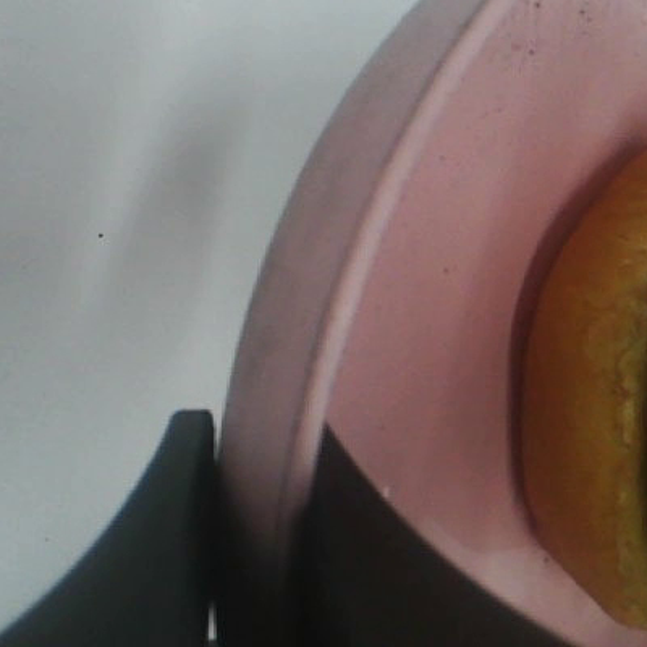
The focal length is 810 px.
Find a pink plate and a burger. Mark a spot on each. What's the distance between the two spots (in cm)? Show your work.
Pink plate: pixel (421, 253), depth ≈ 13.8 cm
Burger: pixel (639, 382), depth ≈ 14.2 cm
Difference across the image ≈ 4.5 cm
Depth difference = 14.2 − 13.8 = 0.4 cm
Total distance = √(difference across the image² + depth difference²) = √(4.5² + 0.4²) = 4.5 cm
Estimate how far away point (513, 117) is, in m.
0.14
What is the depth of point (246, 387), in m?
0.10
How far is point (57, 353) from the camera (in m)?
0.24
